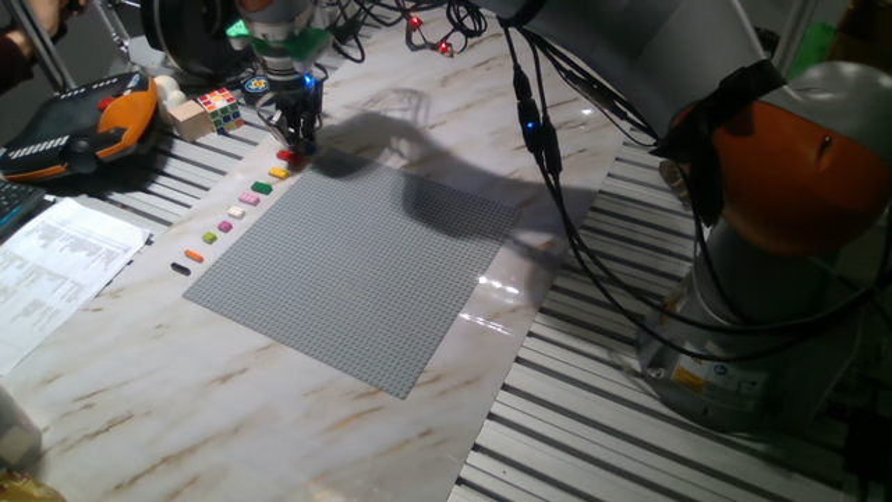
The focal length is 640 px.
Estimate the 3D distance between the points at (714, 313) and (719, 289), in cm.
2.6
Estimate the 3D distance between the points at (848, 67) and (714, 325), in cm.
27.8
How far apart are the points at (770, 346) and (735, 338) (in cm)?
3.4
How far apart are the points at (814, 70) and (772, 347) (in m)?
0.279
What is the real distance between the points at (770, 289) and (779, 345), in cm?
6.0
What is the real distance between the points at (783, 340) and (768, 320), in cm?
3.0
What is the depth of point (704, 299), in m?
0.687
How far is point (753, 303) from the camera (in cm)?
65.6
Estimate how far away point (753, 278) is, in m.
0.661
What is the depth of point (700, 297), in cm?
69.1
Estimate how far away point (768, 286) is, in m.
0.654
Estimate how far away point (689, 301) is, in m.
0.709
